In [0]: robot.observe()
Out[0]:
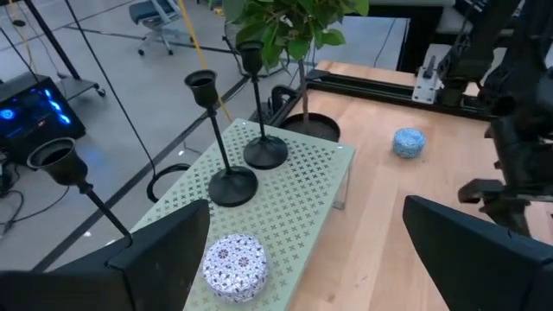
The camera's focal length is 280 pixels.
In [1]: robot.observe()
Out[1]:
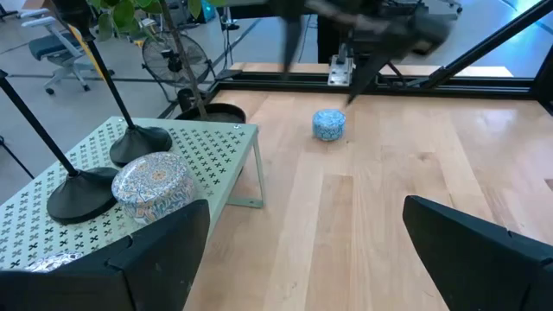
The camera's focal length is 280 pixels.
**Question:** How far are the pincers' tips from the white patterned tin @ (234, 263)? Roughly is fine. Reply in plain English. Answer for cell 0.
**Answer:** Something like 0.18 m.

